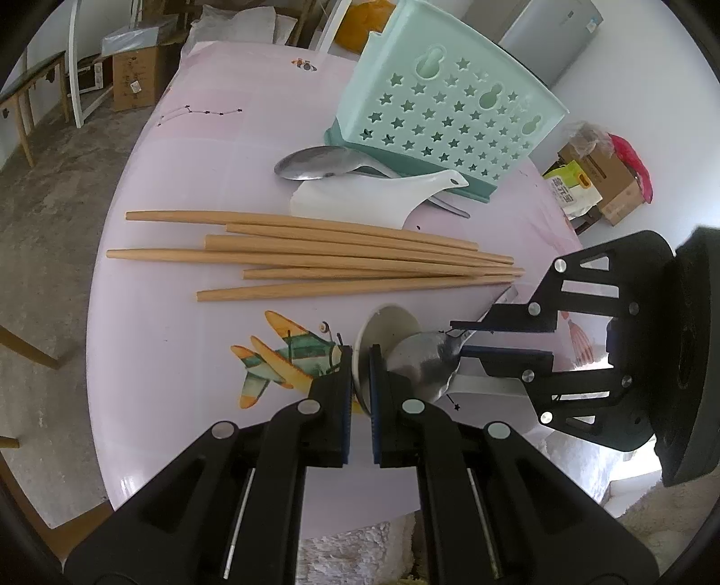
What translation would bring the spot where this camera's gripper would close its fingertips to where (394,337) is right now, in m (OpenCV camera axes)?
(0.017, -0.008, 0.010)

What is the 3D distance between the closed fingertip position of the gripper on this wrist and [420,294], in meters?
0.06

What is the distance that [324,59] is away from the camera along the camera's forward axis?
0.35 metres

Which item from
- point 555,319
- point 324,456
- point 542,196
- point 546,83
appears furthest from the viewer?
point 546,83

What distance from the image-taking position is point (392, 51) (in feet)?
0.41

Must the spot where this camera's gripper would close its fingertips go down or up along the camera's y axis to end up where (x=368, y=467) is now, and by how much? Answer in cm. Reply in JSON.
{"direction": "down", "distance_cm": 5.0}

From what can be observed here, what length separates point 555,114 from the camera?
17.5 centimetres

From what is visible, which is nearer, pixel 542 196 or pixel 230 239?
pixel 230 239

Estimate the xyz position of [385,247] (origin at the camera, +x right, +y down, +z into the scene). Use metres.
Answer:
(0.014, -0.023, 0.164)

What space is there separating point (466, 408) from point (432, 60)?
0.22 m

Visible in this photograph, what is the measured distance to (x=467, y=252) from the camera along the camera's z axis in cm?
20.0

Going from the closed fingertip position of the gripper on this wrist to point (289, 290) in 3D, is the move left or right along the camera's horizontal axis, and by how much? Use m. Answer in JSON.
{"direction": "left", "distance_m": 0.036}

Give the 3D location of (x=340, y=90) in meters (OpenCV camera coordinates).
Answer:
(-0.028, -0.251, 0.288)

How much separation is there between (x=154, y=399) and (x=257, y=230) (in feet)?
0.31

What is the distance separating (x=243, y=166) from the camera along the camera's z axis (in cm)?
16.4

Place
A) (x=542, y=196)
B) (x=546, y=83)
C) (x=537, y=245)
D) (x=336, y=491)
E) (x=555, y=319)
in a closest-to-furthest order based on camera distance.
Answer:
1. (x=336, y=491)
2. (x=555, y=319)
3. (x=537, y=245)
4. (x=542, y=196)
5. (x=546, y=83)

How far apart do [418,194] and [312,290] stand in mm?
109

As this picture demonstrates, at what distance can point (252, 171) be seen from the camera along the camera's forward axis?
0.16 m

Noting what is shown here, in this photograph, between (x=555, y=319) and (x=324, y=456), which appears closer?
(x=324, y=456)

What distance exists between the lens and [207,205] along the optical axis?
0.14 m

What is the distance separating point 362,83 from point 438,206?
122mm

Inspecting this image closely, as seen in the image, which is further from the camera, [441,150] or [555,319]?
[441,150]

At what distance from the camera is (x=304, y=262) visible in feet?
0.46

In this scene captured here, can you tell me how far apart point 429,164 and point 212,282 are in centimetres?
19.4

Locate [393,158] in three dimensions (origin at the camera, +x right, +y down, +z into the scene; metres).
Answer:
(0.025, -0.103, 0.205)

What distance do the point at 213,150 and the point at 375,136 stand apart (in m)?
0.12

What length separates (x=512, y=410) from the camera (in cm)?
16.2
